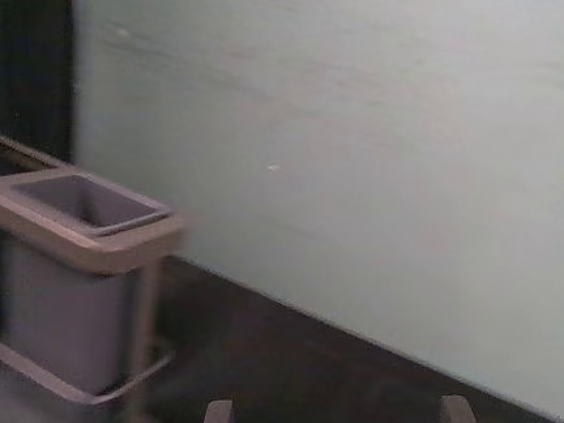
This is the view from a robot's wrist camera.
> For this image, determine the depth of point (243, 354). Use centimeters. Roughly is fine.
43 cm
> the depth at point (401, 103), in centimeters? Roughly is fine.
72 cm
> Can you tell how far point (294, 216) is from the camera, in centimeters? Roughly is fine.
83 cm
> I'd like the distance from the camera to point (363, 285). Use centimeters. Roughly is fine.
81 cm
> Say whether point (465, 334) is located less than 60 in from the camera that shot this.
Yes
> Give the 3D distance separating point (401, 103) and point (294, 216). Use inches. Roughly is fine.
10 in
